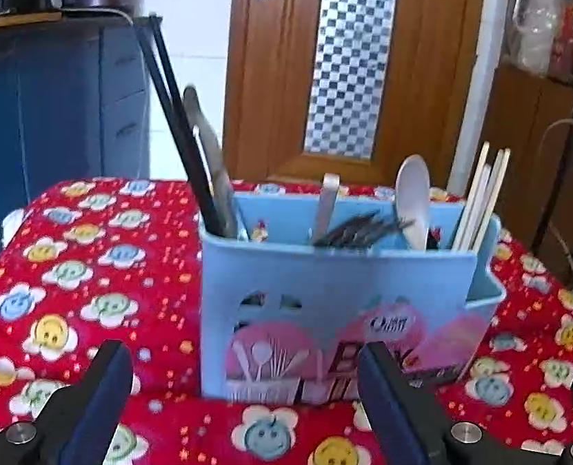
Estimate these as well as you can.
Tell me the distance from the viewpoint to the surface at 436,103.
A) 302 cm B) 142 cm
B)
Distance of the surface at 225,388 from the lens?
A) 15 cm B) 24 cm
B)
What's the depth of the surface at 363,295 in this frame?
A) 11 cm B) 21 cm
B)
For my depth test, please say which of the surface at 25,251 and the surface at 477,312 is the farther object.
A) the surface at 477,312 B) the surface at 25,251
B)
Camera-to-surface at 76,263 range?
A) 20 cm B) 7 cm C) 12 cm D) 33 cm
D)
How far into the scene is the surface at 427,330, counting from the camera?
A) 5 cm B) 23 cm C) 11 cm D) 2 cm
B)
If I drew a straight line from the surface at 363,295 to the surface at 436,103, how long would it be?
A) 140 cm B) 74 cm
A)
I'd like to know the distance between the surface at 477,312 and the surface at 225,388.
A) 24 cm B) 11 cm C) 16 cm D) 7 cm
C)
